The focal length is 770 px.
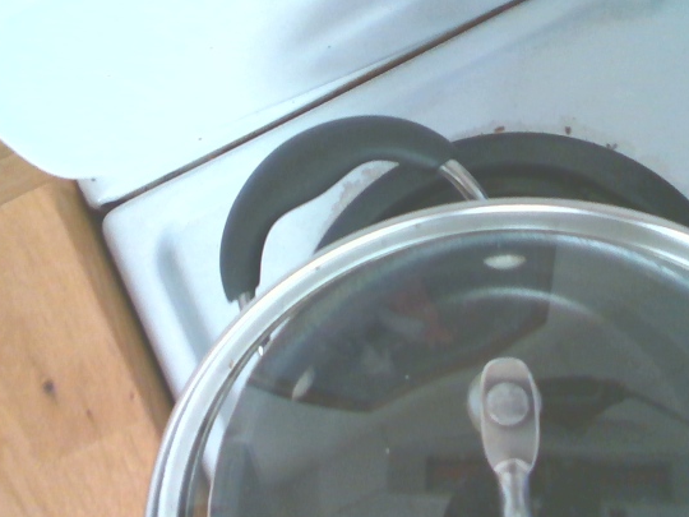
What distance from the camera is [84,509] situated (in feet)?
1.048

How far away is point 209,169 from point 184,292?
0.055 m

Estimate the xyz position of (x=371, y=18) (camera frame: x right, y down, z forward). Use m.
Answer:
(0.010, -0.089, 0.288)

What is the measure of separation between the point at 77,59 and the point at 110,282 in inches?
4.44

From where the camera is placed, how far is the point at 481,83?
0.321 metres

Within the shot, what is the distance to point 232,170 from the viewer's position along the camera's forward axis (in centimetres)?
33.3

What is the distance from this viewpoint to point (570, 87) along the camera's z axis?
318 mm

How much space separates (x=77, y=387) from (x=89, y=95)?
12.4cm

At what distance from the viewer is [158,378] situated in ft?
1.087

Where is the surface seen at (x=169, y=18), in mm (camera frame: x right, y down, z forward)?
(-55, -76, 247)

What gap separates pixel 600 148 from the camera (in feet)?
1.015

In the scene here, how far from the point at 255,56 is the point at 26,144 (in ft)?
0.291

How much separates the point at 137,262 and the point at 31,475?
97 millimetres

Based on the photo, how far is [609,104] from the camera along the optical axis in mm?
317

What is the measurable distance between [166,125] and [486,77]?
13.2 centimetres

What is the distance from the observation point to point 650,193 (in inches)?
12.03

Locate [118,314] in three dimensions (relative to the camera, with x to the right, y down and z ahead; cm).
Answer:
(-9.6, 2.4, 32.9)

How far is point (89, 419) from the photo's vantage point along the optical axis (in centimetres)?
32.1
